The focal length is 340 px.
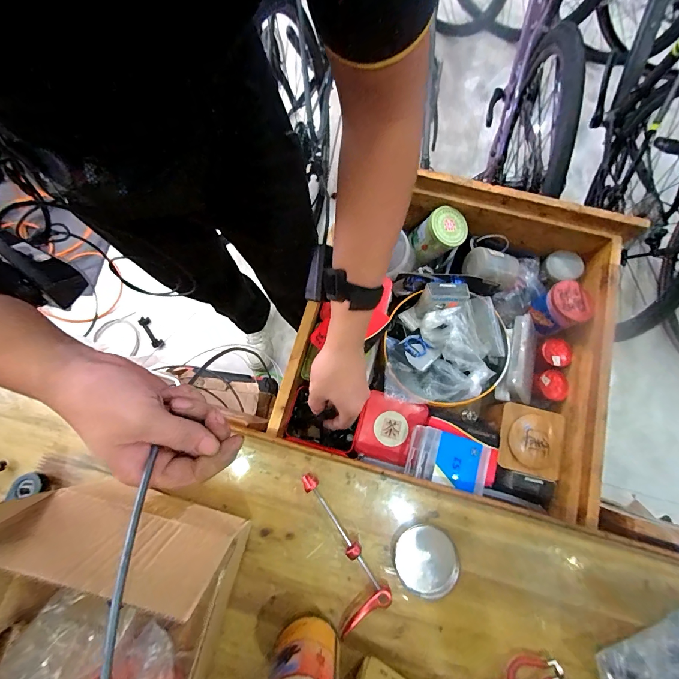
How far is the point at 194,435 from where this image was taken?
24.9cm

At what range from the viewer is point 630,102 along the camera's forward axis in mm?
1061

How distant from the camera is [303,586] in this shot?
373 millimetres

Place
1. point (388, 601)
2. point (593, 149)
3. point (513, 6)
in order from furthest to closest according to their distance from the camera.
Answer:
point (513, 6), point (593, 149), point (388, 601)

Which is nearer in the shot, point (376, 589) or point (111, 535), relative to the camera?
point (111, 535)

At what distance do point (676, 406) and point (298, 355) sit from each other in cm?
139.2

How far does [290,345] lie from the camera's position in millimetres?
1252

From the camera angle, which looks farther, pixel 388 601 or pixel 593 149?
pixel 593 149

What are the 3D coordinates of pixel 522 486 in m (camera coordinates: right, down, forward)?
(0.273, 0.219, 0.501)

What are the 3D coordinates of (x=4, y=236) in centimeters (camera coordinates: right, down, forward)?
(-26.7, -8.2, 26.8)

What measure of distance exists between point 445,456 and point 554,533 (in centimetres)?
13.6

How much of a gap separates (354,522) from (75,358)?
32.0 centimetres

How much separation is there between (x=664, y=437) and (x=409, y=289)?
124.4 cm

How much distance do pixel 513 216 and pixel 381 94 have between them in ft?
1.102

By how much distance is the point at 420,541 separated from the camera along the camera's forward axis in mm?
381

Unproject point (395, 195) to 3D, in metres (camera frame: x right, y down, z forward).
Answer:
(0.053, -0.137, 0.319)

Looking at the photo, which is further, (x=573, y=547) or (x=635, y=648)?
(x=573, y=547)

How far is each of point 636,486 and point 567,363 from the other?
1.026 metres

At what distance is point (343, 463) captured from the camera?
1.311 feet

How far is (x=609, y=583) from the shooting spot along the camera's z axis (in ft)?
1.214

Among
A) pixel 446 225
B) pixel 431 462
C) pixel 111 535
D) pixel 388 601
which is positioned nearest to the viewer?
pixel 111 535

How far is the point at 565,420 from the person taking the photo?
512 millimetres

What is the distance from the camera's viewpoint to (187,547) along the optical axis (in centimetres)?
27.2
